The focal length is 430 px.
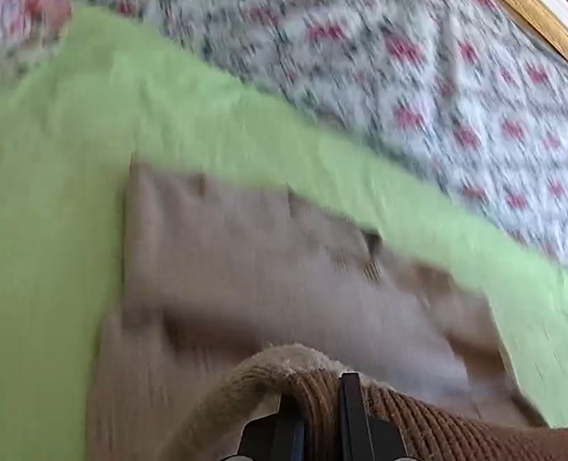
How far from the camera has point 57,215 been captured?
1.092 feet

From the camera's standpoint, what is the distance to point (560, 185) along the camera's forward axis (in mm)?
745

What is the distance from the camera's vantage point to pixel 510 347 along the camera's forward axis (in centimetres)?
55.5

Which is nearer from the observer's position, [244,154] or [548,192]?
[244,154]

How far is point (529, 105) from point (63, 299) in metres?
0.75

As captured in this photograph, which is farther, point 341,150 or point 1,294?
point 341,150

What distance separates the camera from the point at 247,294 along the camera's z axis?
14.57 inches

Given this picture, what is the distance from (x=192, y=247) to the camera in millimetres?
373

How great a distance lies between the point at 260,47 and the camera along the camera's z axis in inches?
22.12

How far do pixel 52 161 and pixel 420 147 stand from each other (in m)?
0.52

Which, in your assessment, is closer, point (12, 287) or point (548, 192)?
point (12, 287)

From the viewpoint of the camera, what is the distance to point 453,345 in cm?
47.6

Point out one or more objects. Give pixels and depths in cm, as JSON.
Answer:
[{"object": "flowered quilt", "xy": [331, 1], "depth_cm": 55.1}]

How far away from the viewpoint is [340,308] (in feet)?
1.39

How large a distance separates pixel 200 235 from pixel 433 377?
0.28 m

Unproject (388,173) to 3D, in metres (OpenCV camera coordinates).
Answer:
(0.163, -0.091, 0.659)

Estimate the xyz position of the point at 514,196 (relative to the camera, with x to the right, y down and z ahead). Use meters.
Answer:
(0.427, -0.071, 0.720)

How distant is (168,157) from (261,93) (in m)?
0.19
